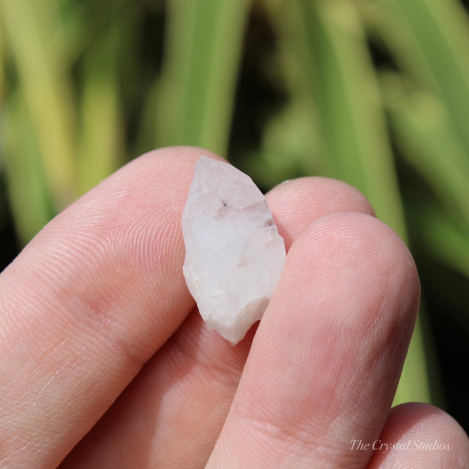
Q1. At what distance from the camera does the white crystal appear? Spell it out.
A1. three inches

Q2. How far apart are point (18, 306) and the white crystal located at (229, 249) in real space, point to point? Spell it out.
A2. one inch

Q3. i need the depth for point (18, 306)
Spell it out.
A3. three inches

